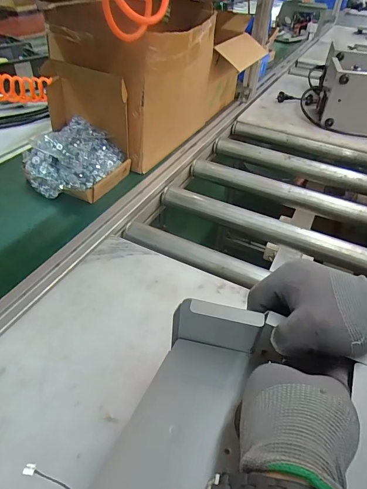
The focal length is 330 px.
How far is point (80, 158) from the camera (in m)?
0.63
